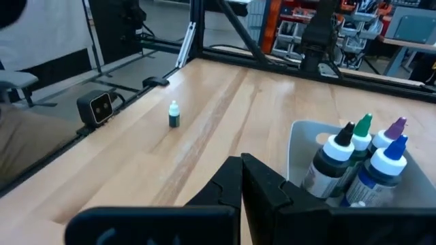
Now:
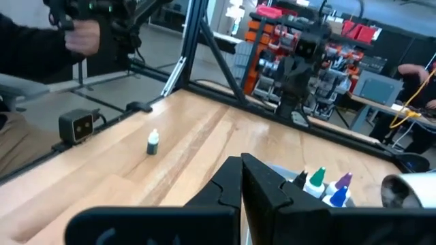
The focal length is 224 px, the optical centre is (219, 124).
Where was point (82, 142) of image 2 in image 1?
[104, 123]
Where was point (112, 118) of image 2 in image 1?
[130, 96]
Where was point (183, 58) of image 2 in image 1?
[193, 23]
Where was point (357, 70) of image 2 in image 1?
[389, 8]
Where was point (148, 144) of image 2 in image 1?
[170, 117]
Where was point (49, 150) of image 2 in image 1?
[75, 135]
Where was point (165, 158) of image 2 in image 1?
[189, 129]
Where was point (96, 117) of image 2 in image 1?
[113, 96]
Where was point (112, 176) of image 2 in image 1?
[138, 153]
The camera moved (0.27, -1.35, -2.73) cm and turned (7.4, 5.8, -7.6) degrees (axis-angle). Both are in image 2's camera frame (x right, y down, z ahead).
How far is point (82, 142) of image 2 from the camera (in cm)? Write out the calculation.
Same point in image 1: (104, 123)
Lens distortion: small
With the camera's turn undone = (104, 123) rotated by (-7.4, -5.8, 7.6) degrees = (73, 135)
Disparity in x = 73 - 82 = -9 px, too small to triangulate
Estimated depth ≈ 38.8 cm
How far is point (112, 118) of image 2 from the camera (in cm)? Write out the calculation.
Same point in image 1: (130, 96)
Lens distortion: small
With the camera's turn undone = (130, 96) rotated by (-7.4, -5.8, 7.6) degrees = (107, 111)
Disparity in y = 111 - 118 = -7 px, too small to triangulate
Estimated depth ≈ 48.4 cm
